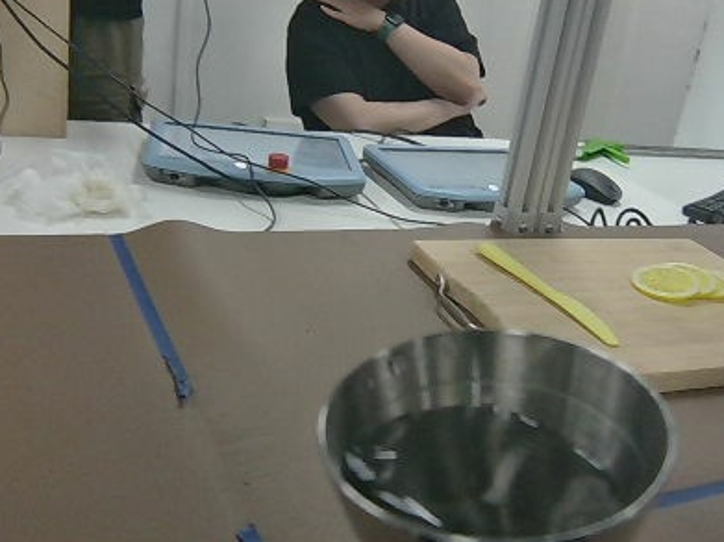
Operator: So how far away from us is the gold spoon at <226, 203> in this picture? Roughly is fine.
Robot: I can't tell, because I don't see any gold spoon.
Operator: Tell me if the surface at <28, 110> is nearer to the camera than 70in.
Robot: yes
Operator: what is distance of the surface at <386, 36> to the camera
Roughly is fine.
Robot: It's about 73in away.
